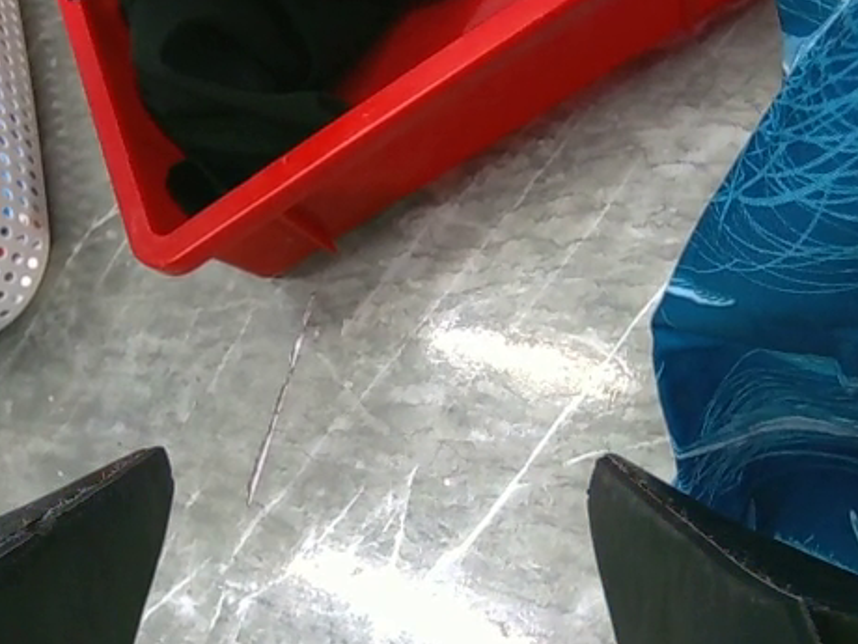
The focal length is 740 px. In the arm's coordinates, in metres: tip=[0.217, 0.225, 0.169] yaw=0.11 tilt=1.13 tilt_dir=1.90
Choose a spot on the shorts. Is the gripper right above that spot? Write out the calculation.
Shorts: pixel (258, 28)
Spot straight below the gripper: (562, 501)
Error right in the image: about -0.105 m
Error up in the image: about 0.198 m
Image right, in the arm's axes = (cos(yaw), sin(yaw)) = (cos(0.11), sin(0.11)) = (0.994, 0.110)
Image up, in the arm's axes = (-sin(yaw), cos(yaw)) = (-0.110, 0.994)
Move = error right * image right + error up * image up = -0.105 * (0.994, 0.110) + 0.198 * (-0.110, 0.994) = (-0.126, 0.185) m
Goal = tip + move = (0.217, 0.225) + (-0.126, 0.185) = (0.091, 0.410) m
Length of the move = sqrt((-0.126)^2 + 0.185^2) = 0.224 m
Lined up (within 0.02 m)? 0.224 >= 0.02, so no
